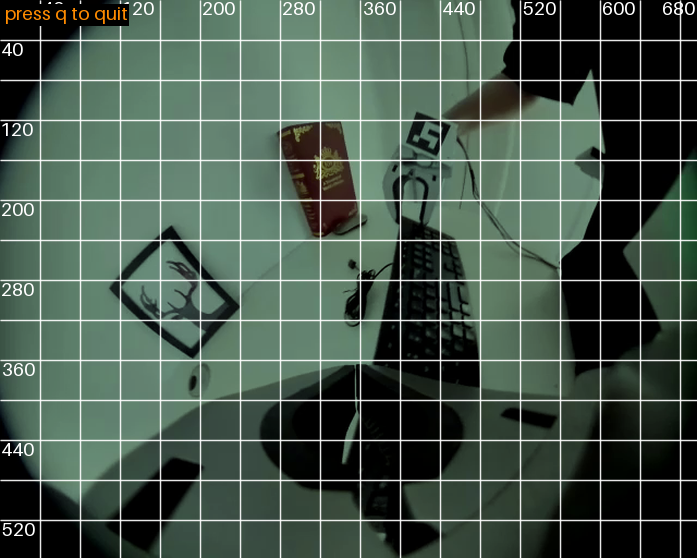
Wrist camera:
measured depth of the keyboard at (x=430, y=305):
187 mm
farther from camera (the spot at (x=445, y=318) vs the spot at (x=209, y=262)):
the spot at (x=209, y=262)
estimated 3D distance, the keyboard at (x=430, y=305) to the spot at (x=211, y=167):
415 mm
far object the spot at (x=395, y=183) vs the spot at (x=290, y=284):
the spot at (x=290, y=284)
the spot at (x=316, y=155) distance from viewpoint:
319 mm
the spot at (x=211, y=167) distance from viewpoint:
205 mm
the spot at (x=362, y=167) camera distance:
532 mm
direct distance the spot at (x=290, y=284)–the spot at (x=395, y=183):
283 mm
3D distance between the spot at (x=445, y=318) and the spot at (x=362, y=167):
588 mm
